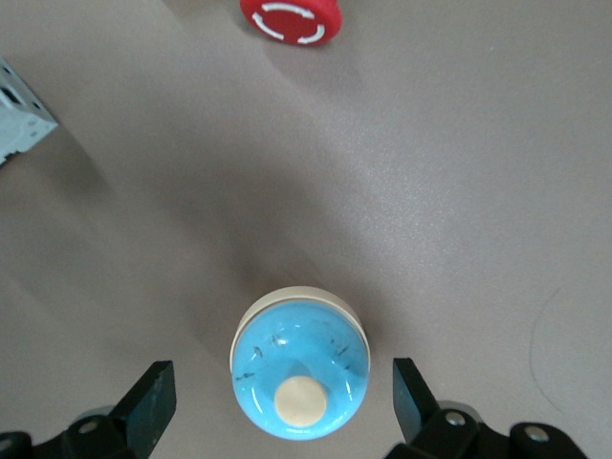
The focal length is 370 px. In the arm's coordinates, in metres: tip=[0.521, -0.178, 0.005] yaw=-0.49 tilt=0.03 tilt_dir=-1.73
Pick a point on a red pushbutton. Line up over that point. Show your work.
Red pushbutton: pixel (294, 21)
Going straight down, the gripper lands at: (283, 365)
Error right in the image ≈ 0.007 m
Error up in the image ≈ 0.141 m
Image right, in the arm's axes = (cos(yaw), sin(yaw)) = (cos(-0.49), sin(-0.49)) = (0.882, -0.471)
Image up, in the arm's axes = (-sin(yaw), cos(yaw)) = (0.471, 0.882)
Move = error right · image right + error up · image up = 0.007 · (0.882, -0.471) + 0.141 · (0.471, 0.882) = (0.073, 0.121) m
Target = tip + move = (0.521, -0.178) + (0.073, 0.121) = (0.594, -0.057) m
Length of the move = √(0.073² + 0.121²) = 0.141 m
Lined up to begin with (within 0.02 m)? 0.141 ≥ 0.02, so no
